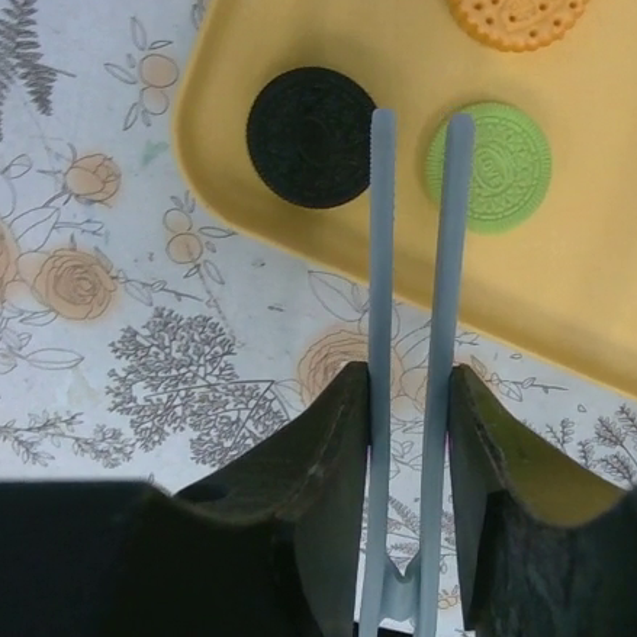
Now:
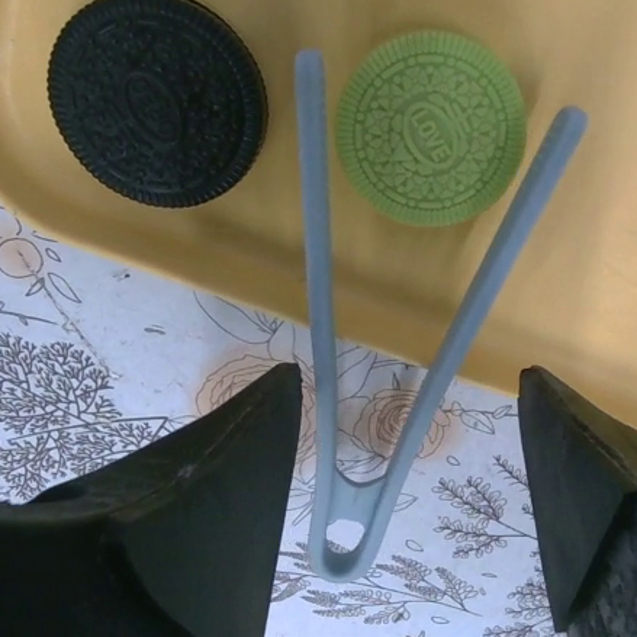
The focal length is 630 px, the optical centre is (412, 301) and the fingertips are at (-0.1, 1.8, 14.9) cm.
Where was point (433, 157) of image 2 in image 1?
[490, 184]
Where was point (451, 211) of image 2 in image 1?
[502, 221]
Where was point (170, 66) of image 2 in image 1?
[331, 113]
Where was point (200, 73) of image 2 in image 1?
[350, 119]
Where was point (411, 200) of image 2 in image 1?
[475, 213]
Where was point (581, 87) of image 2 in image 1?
[587, 141]
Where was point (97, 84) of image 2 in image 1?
[281, 123]
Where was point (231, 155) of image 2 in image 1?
[361, 175]
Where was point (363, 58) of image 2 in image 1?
[447, 118]
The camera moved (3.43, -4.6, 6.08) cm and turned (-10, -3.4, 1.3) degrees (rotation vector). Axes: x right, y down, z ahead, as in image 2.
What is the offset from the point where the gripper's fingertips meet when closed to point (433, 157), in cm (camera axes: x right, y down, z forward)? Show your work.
Match in image 1: (490, 184)
Lens distortion: small
Without the rotation = (490, 184) rotated by (10, 3.4, -1.3) degrees = (529, 61)
Disparity in x = 529 − 433 = 96 px
Pixels from centre = 529 − 412 = 117 px
Depth = (focal length × move right − pixels from centre × move ahead) ÷ disparity = (630 × 3.43 − 117 × 6.08) ÷ 96 = (2160.9 − 711.36) ÷ 96 = 1449.54 ÷ 96 = 15.1 cm
Right of the camera = (x − centre x) × depth ÷ focal length = (433 − 412) × 15.1 ÷ 630 = 0.5 cm
Down from the camera = (y − centre y) × depth ÷ focal length = (157 − 301) × 15.1 ÷ 630 = -3.5 cm
From the fingertips = (right, down, depth) − fingertips = (0.5, -3.5, 15.1) − (-0.1, 1.8, 14.9) = (0.6, -5.3, 0.2) cm
Would the fingertips close on that exact spot? no
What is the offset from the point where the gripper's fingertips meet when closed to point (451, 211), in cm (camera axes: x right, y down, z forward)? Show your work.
Match in image 1: (502, 221)
Lens distortion: small
Without the rotation = (502, 221) rotated by (10, 3.4, -1.3) degrees = (542, 101)
Disparity in y = 101 − 211 = -110 px
Pixels from centre = 101 − 301 = -200 px
Depth = (focal length × move down − pixels from centre × move ahead) ÷ disparity = (630 × (-4.6) − (-200) × 6.08) ÷ (-110) = (-2898 − (-1216)) ÷ (-110) = -1682 ÷ (-110) = 15.3 cm
Right of the camera = (x − centre x) × depth ÷ focal length = (451 − 412) × 15.3 ÷ 630 = 0.9 cm
Down from the camera = (y − centre y) × depth ÷ focal length = (211 − 301) × 15.3 ÷ 630 = -2.2 cm
From the fingertips = (right, down, depth) − fingertips = (0.9, -2.2, 15.3) − (-0.1, 1.8, 14.9) = (1.0, -4.0, 0.4) cm
Would the fingertips close on that exact spot? no
